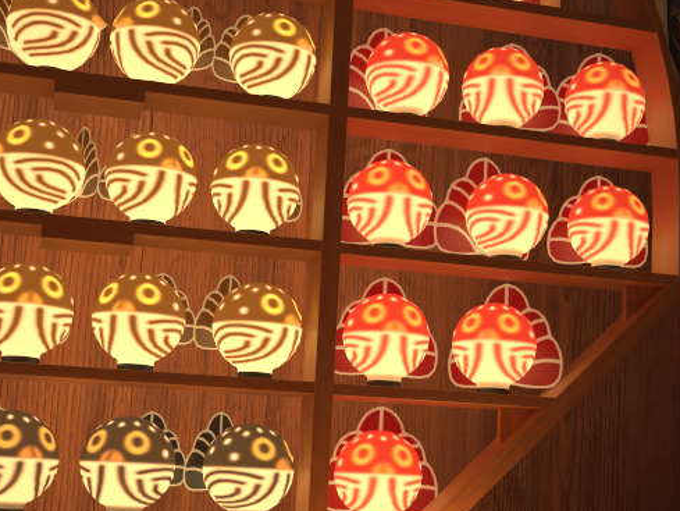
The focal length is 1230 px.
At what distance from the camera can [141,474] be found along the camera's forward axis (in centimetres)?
179

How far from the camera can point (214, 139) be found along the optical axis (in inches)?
101

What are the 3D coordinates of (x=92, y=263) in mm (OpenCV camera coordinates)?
(-485, 18, 2459)

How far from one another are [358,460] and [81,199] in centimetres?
91

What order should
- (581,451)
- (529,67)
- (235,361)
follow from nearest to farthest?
(235,361) < (529,67) < (581,451)

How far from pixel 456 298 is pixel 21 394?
2.96 feet

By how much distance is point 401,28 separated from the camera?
2694 mm

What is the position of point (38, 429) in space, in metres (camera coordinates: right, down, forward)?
(-0.43, 0.25, 1.79)

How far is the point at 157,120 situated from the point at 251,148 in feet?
2.16

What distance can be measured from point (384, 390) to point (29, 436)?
1.73ft

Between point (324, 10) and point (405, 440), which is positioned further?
point (324, 10)

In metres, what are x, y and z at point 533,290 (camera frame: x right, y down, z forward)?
(0.42, 0.08, 2.65)

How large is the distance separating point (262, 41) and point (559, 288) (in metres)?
1.03

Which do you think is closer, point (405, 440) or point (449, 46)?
point (405, 440)

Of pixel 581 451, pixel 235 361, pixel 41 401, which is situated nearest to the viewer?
pixel 235 361

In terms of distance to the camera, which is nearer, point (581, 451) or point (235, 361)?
point (235, 361)

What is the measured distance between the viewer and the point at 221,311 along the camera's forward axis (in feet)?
6.20

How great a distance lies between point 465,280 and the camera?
8.61 ft

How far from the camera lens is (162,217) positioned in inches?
75.1

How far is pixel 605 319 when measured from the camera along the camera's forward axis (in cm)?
268

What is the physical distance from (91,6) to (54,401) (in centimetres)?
83

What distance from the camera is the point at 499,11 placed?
81.6 inches

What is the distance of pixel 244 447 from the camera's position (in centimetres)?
183
